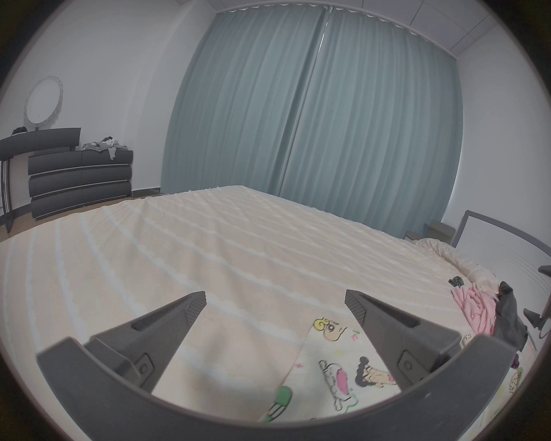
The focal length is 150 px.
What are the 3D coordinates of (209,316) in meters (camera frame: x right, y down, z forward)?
(-0.077, 0.113, 0.148)

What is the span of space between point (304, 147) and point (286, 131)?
0.707 ft

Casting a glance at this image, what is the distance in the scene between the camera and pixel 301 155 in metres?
1.201

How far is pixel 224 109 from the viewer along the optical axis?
49.02 inches

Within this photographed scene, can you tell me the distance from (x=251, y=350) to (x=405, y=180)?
1565mm

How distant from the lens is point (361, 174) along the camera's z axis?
44.00 inches

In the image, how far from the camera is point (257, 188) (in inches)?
53.63

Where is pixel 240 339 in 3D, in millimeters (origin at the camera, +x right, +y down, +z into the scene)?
(-37, 129, 133)

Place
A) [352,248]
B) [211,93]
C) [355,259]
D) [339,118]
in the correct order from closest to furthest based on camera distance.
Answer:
[355,259] < [352,248] < [339,118] < [211,93]

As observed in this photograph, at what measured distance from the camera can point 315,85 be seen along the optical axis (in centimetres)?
100.8

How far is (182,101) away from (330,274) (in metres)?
2.263

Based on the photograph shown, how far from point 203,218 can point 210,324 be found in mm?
312

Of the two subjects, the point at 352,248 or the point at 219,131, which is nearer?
the point at 352,248

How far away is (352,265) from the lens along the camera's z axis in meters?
0.356

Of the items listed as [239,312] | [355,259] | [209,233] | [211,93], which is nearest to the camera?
[239,312]

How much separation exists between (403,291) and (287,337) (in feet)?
1.113

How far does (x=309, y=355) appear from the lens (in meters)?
0.128

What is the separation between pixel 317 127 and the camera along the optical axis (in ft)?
3.647

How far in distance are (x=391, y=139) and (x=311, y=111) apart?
735 mm

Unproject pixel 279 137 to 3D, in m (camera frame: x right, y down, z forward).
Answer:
(0.046, -0.721, 1.202)

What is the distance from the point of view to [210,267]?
0.229m

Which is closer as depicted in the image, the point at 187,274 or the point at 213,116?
the point at 187,274

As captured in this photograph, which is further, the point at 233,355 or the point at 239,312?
the point at 239,312
